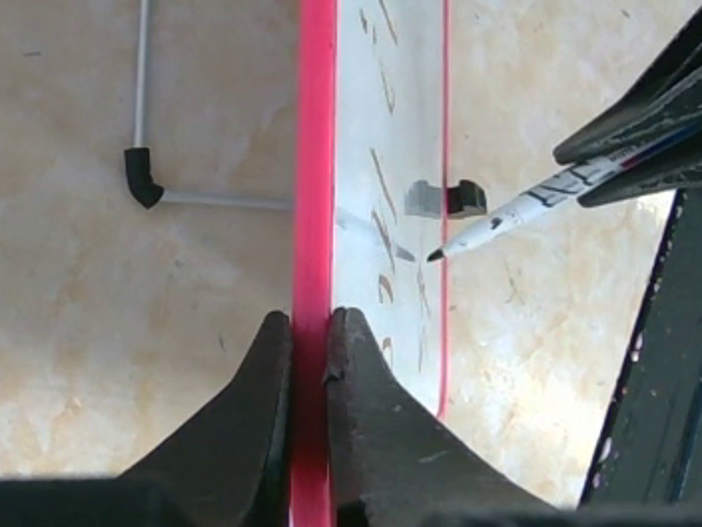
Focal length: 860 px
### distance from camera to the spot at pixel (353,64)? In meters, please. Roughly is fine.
0.16 m.

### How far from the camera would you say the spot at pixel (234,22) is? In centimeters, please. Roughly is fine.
39 cm.

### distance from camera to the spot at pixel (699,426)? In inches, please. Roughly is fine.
21 in.

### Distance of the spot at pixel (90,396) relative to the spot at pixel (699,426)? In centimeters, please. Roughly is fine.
37 cm.

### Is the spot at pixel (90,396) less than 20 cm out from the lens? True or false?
False.

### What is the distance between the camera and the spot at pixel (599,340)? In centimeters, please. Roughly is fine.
50 cm.

